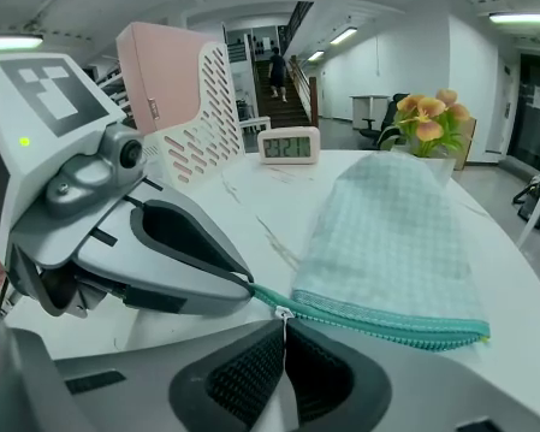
1. Depth estimate for the point at 267,256, please. (Unit: centimeters)
About 17.2 cm.
2. how far away is the zipper at 398,325 from the camera in this shot
(Unit: centimeters)
I'd say 7.8 cm.
